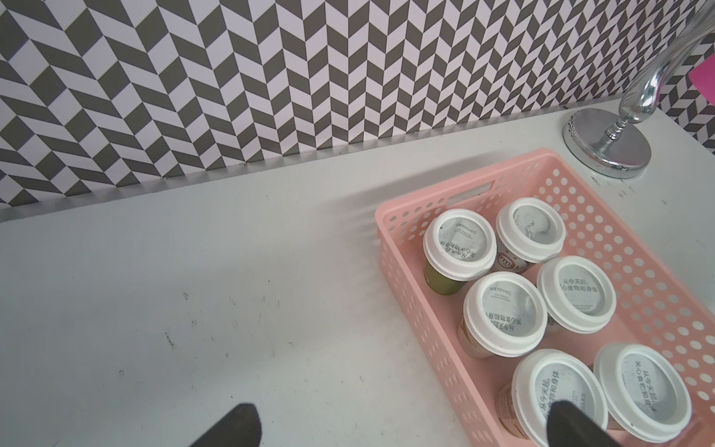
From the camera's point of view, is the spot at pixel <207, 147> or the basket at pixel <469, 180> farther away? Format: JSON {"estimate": "spot at pixel <207, 147>"}
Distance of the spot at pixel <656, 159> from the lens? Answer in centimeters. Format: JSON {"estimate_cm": 50.9}
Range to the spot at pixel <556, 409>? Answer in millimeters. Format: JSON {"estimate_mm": 79}
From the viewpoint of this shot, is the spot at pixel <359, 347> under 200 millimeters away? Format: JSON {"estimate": false}
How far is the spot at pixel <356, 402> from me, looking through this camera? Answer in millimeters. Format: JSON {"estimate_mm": 278}
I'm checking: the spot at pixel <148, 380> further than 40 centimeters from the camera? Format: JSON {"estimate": false}
